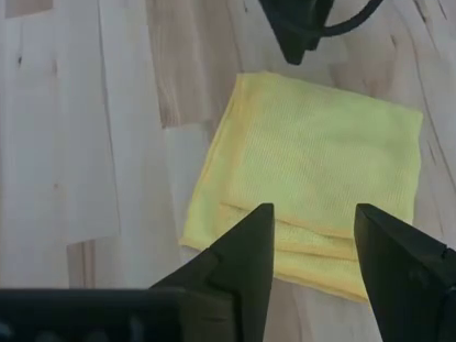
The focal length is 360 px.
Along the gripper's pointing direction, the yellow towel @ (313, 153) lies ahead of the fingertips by 0.185 m.
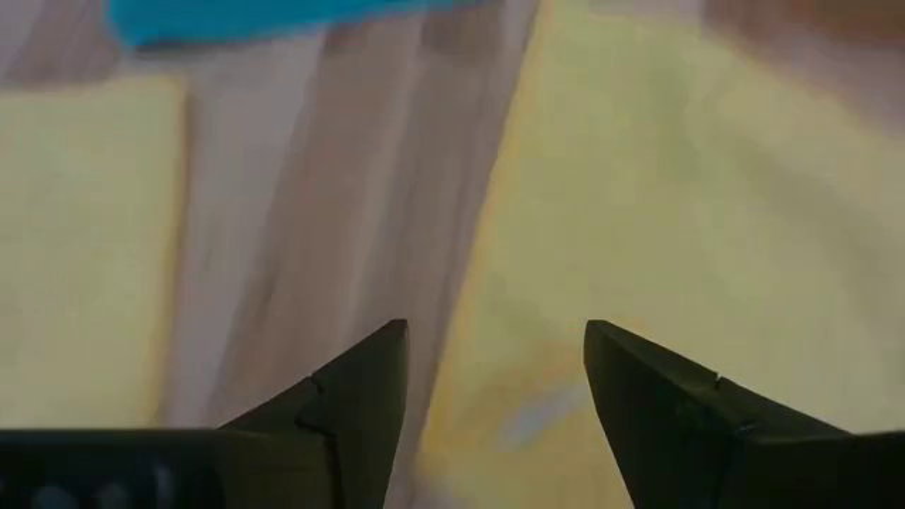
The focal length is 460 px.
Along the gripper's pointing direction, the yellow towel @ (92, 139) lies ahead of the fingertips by 0.099 m.
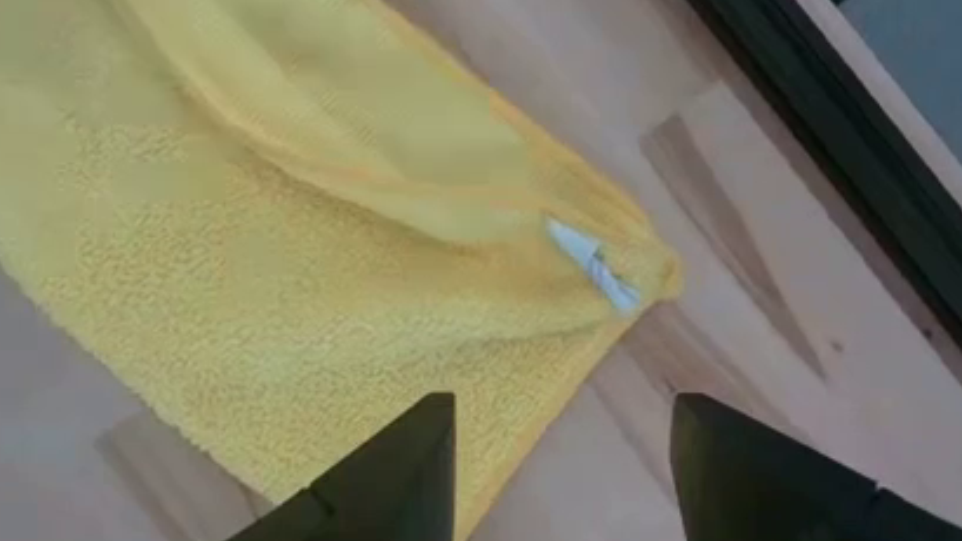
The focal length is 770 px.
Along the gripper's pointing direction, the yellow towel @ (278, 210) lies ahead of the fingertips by 0.146 m.
